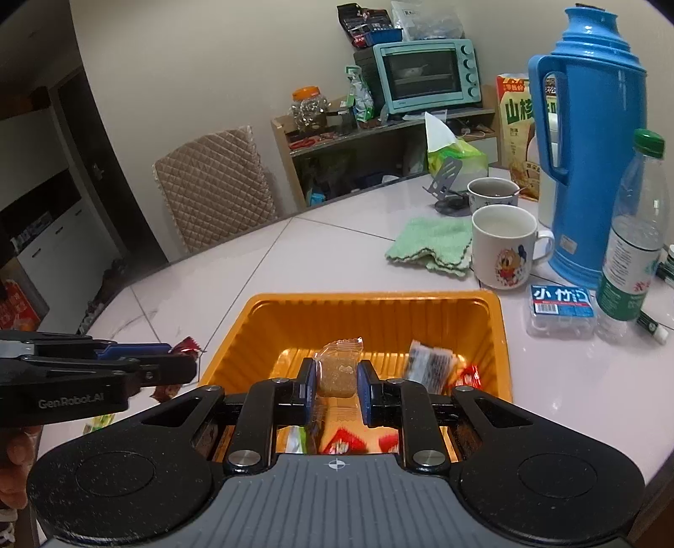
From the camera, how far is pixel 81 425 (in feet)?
1.104

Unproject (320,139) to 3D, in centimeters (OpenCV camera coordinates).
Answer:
(-5.4, -52.8, 100.8)

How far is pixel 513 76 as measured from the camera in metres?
0.384

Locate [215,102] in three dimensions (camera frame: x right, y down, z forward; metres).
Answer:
(-0.528, -0.822, 1.124)

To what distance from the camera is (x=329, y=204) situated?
68.5 cm

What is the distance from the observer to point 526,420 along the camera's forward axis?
0.212 ft

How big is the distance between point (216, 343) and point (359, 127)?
99.5 centimetres

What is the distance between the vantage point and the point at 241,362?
1.032 ft

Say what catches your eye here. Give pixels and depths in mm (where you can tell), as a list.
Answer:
- tray [498,337]: 235 mm
- chair cover [215,189]: 1130 mm
- flask [590,139]
- brown biscuit [335,372]: 133 mm

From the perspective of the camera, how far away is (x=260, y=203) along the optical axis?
3.915 feet

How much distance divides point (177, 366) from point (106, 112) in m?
1.516

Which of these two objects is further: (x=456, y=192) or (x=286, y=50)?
(x=286, y=50)

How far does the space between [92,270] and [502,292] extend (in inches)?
121.06

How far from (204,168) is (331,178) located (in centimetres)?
57.7

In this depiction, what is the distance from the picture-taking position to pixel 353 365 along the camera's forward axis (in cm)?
13.5

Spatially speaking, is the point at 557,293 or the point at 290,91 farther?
the point at 290,91

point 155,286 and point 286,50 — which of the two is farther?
point 286,50

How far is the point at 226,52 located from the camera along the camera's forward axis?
1.011m
